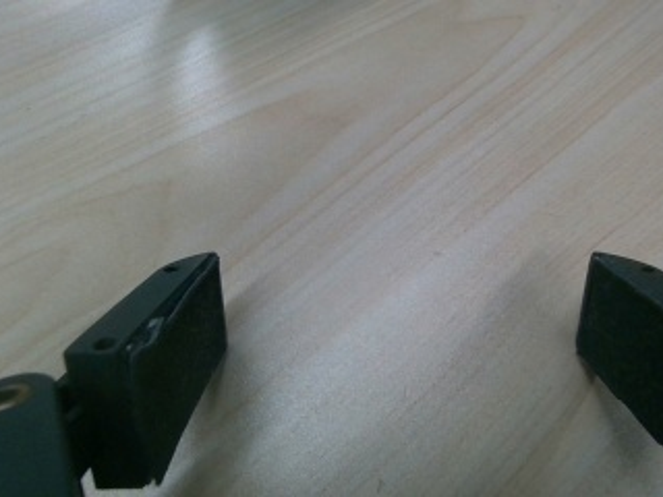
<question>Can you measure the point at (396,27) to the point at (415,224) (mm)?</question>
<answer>81 mm.</answer>
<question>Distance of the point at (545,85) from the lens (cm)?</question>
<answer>14.0 cm.</answer>
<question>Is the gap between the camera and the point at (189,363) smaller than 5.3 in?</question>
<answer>Yes.</answer>
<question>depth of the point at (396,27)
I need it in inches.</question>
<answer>6.1 in.</answer>
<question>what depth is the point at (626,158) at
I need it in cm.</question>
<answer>12.4 cm.</answer>
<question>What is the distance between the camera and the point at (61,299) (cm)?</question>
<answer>11.1 cm.</answer>
